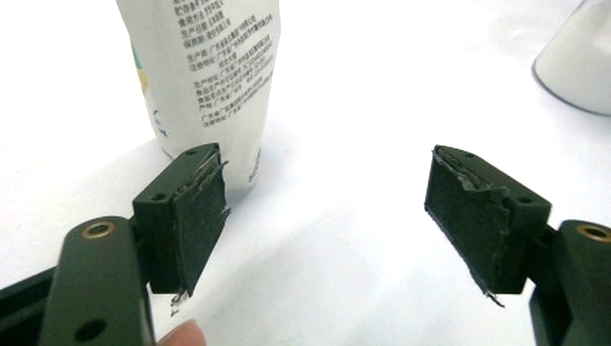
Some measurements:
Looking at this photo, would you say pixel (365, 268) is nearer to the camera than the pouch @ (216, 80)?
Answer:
No
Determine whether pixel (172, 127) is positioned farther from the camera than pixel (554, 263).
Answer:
Yes
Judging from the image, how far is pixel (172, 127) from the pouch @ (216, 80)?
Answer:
0.9 inches
